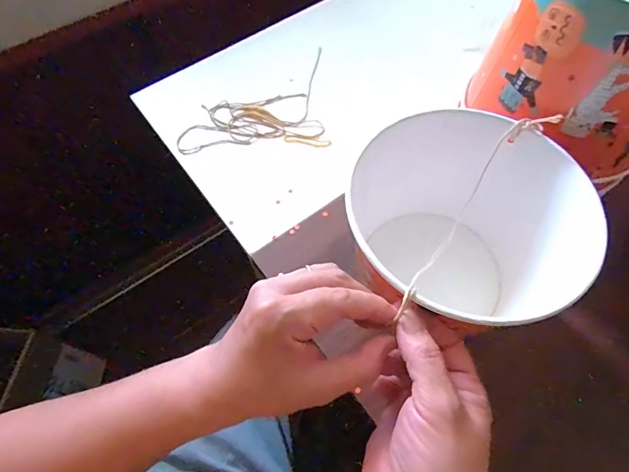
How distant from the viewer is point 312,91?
0.509 m

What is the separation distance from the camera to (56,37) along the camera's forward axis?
2.187 ft

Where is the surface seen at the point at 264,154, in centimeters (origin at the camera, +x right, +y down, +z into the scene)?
(-5.9, -9.5, 46.5)

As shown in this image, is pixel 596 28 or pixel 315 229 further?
pixel 315 229

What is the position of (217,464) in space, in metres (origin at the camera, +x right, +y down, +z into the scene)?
(-0.113, 0.266, 0.463)

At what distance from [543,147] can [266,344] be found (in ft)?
0.787

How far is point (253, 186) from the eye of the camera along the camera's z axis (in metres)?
0.445

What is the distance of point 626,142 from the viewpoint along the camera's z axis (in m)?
0.297

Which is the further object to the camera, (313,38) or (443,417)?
(313,38)

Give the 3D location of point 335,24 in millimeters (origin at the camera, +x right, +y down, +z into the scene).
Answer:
(31, -308, 580)

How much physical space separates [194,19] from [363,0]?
0.401 meters

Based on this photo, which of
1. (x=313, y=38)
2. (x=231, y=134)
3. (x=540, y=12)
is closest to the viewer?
(x=540, y=12)

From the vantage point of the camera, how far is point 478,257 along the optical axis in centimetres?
39.5

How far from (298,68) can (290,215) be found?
0.776 feet

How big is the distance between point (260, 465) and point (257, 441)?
0.094ft

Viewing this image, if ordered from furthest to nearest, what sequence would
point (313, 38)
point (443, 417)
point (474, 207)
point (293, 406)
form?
point (313, 38), point (474, 207), point (293, 406), point (443, 417)

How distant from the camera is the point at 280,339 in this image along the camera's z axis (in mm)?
212

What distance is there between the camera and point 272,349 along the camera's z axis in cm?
21.3

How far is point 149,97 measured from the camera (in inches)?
20.25

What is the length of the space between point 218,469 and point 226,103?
440mm

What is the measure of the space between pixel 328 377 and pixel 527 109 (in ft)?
0.819

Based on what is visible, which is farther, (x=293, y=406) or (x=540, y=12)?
(x=540, y=12)

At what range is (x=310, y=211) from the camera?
0.422 meters
